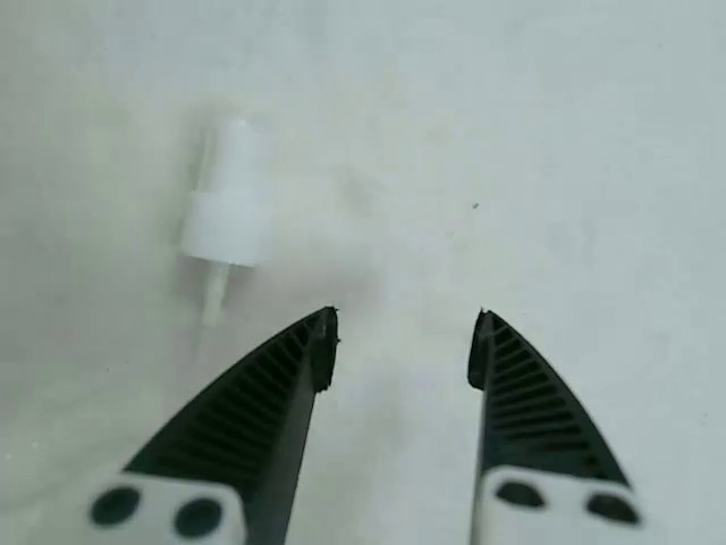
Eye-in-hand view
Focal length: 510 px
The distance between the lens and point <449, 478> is 173 mm.
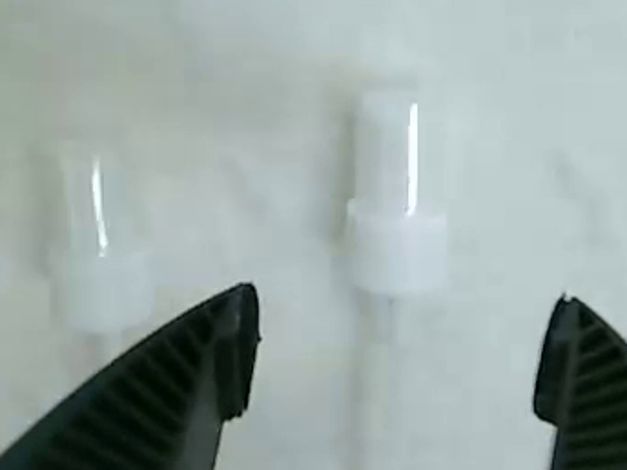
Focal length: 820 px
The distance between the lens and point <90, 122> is 185 mm.
